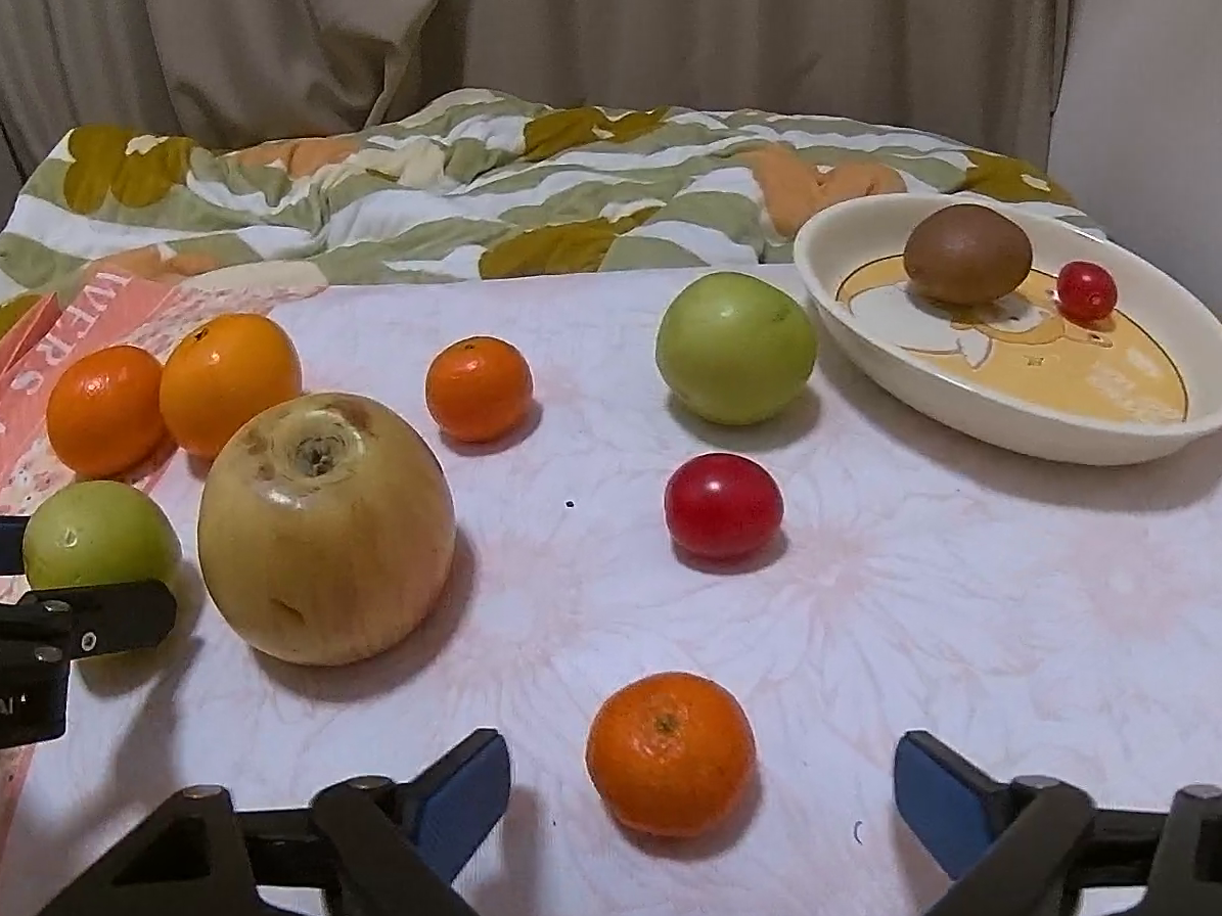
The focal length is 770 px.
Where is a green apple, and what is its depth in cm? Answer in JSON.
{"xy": [734, 340], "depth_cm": 23.4}
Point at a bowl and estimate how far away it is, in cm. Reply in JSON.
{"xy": [1132, 386], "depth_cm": 28.5}
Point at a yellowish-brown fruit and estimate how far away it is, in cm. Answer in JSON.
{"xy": [325, 516], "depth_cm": 16.1}
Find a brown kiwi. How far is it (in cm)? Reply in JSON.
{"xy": [967, 253], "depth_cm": 29.8}
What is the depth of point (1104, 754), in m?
0.177
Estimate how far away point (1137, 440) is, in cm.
21.9
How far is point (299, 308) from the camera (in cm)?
33.0
